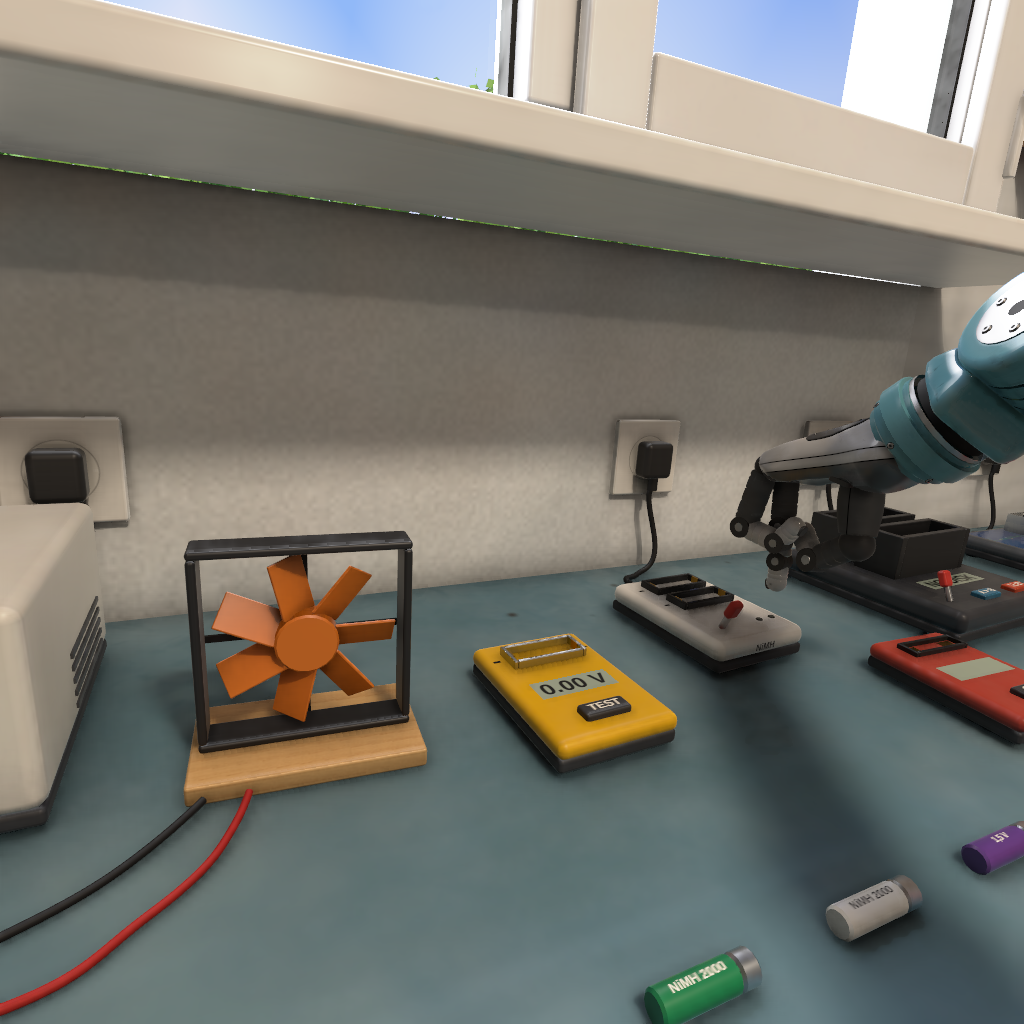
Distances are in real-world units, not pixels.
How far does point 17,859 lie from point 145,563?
281 mm

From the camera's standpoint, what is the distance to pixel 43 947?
259 mm

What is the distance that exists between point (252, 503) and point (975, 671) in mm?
601

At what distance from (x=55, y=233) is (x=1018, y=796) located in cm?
73.9

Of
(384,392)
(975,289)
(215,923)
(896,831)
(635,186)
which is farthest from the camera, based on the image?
(975,289)

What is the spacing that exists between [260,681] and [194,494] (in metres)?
0.243

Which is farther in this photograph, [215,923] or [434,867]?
[434,867]

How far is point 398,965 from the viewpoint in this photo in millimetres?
260

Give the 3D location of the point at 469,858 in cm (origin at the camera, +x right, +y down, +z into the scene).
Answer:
(-2.1, 17.1, 31.6)

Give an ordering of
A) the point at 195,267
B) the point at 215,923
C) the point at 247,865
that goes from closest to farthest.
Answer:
the point at 215,923
the point at 247,865
the point at 195,267

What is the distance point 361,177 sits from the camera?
0.441 metres

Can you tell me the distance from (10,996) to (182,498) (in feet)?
1.208

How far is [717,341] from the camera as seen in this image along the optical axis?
2.402ft

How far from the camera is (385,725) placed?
397 mm

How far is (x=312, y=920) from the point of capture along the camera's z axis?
0.911 ft

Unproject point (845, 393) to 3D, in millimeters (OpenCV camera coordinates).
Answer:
(438, -156, 841)

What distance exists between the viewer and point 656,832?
1.117 ft

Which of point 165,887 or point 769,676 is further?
point 769,676

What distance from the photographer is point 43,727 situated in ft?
1.025

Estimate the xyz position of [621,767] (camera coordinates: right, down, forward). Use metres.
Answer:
(0.067, 0.156, 0.392)

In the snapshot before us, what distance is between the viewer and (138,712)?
0.417 metres

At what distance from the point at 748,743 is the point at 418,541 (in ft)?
1.159

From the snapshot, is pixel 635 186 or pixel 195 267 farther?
pixel 195 267
